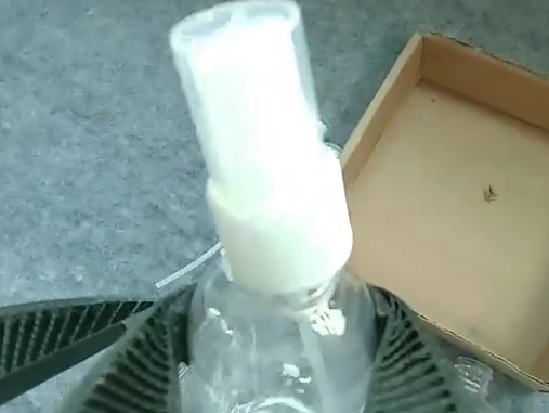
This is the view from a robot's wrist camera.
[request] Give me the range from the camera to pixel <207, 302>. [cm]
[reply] 10.8
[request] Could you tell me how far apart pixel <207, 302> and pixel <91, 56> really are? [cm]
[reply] 31.6
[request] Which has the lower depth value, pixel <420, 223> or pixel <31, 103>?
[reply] pixel <420, 223>
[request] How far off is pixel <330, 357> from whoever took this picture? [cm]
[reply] 10.3
